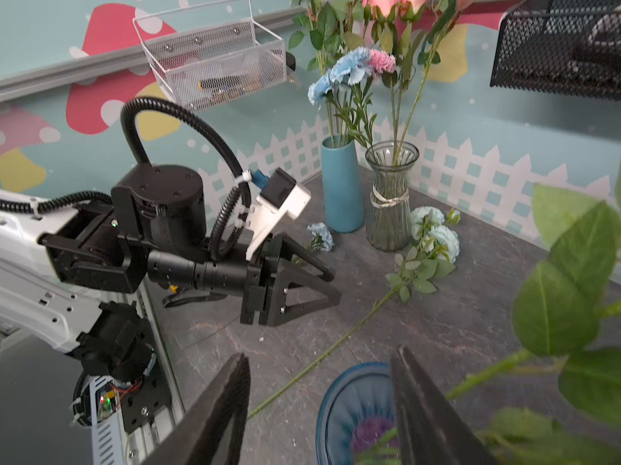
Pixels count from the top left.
The z-distance from the camera to the surface at [381, 155] is 0.528 m.
The z-distance from the camera to the surface at [275, 386] is 0.443 m.
The z-distance from the camera to the small blue carnation at pixel [321, 235] is 0.623 m.
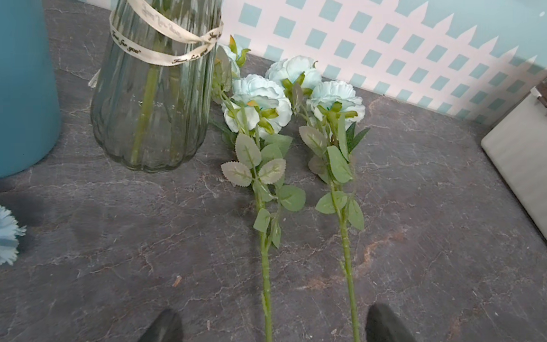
The z-distance from the camera to the surface at [420, 126] is 0.585 m.
The z-distance from the camera to the surface at [343, 53] is 0.564 m.
The z-distance from the camera to the surface at [98, 250] is 0.244 m.
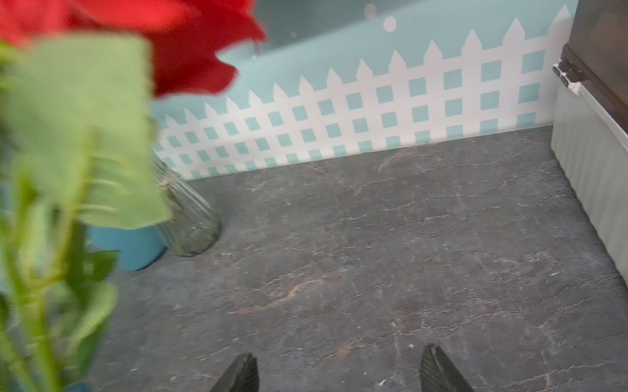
The z-distance from the camera to the surface at [528, 11] is 0.433 m.
The z-distance from the camera to the surface at [591, 301] is 0.272 m.
The z-distance from the camera to the surface at [258, 249] is 0.513 m.
